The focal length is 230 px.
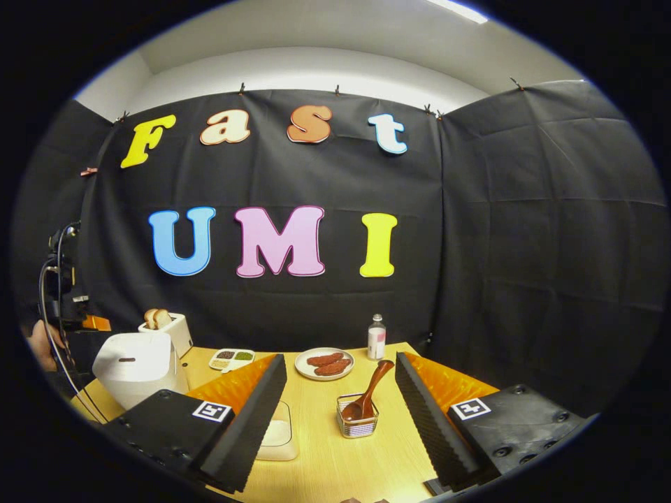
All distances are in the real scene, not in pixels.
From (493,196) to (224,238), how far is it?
1.20 metres

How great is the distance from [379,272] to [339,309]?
0.26 metres

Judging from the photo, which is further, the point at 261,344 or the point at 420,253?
the point at 420,253

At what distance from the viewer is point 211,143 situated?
76.6 centimetres

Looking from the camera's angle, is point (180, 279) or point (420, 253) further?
point (420, 253)

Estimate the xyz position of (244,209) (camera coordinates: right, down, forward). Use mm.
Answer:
(-364, -191, 840)

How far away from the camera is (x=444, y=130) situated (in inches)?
42.11

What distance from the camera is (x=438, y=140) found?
3.646ft

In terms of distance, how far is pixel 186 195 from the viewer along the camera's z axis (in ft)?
2.46

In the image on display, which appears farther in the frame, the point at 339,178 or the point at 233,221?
the point at 339,178

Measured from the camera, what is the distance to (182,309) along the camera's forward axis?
0.77 m

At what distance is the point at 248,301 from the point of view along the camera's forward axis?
849 millimetres

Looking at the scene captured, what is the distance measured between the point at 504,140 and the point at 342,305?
1.22 metres

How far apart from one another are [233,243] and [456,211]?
1059 mm

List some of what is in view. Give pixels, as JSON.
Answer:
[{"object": "rice tray", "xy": [278, 436]}, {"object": "wire chopstick holder", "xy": [357, 423]}]

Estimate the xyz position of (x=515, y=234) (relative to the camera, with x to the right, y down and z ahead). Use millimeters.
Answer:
(760, -89, 722)

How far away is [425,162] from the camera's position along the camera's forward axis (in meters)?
1.07

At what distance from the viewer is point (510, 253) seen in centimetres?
73.8
